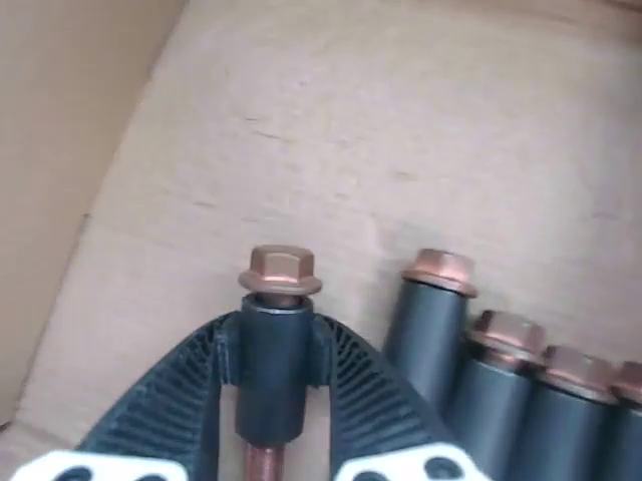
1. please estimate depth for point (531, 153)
14.6 cm
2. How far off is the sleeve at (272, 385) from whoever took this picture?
11.3 cm
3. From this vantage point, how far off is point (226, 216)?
15.4 cm
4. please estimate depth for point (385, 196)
14.9 cm
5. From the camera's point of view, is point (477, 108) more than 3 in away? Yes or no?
yes
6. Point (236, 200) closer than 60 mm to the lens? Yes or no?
no
